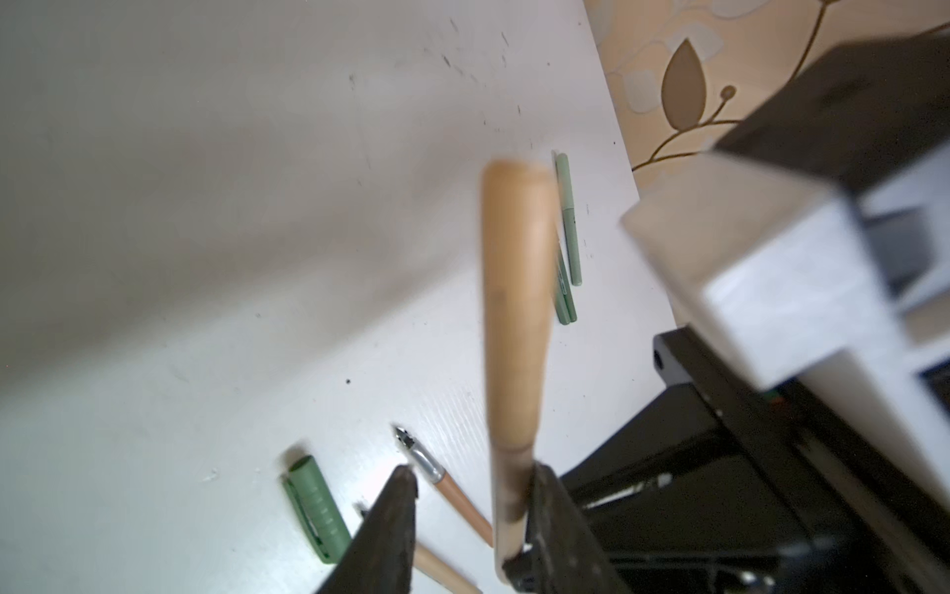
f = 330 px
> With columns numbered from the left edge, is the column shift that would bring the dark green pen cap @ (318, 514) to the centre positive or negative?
positive
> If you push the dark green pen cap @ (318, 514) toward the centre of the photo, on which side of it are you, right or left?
left
